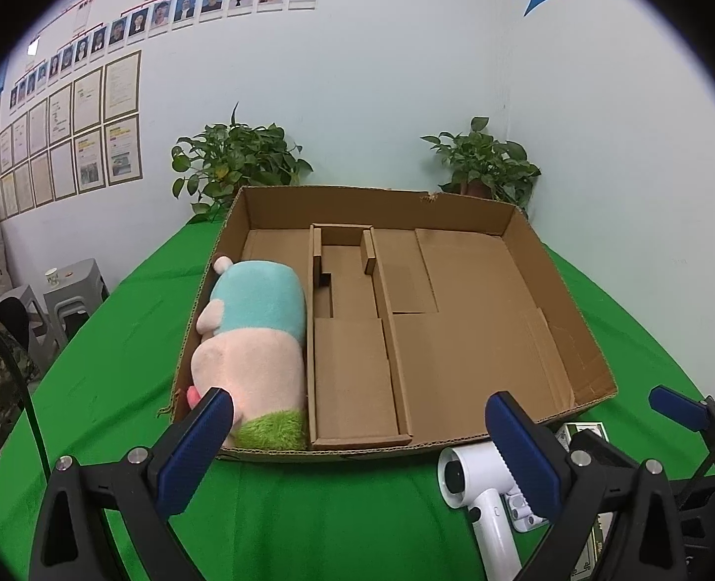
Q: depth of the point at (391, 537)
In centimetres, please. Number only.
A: 18.4
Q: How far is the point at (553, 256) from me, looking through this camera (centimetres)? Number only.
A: 79.8
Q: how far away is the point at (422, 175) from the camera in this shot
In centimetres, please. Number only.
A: 115.3
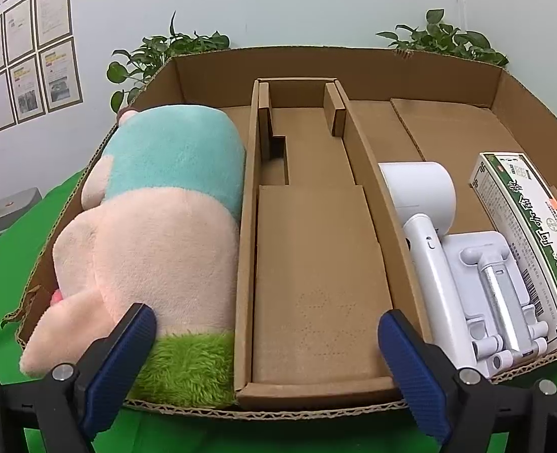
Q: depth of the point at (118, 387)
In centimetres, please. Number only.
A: 7.3
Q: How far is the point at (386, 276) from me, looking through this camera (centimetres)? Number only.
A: 14.8
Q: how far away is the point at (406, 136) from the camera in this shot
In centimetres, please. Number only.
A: 29.9
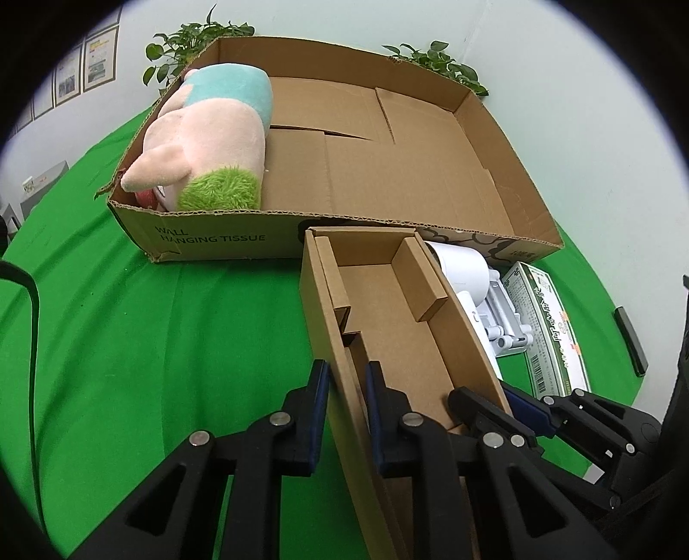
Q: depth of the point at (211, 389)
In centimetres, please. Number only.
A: 13.6
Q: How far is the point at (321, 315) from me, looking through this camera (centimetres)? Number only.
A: 12.8
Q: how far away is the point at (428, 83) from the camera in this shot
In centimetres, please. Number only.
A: 32.6
